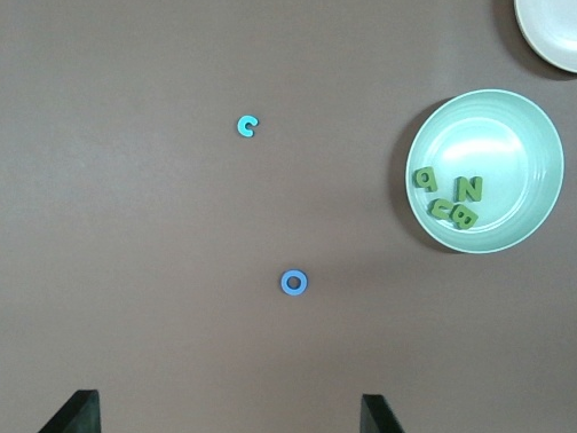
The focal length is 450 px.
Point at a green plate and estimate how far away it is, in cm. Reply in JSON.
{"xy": [497, 134], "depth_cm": 55.0}
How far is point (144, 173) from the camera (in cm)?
54.8
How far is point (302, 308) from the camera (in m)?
0.580
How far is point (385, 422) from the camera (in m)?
0.128
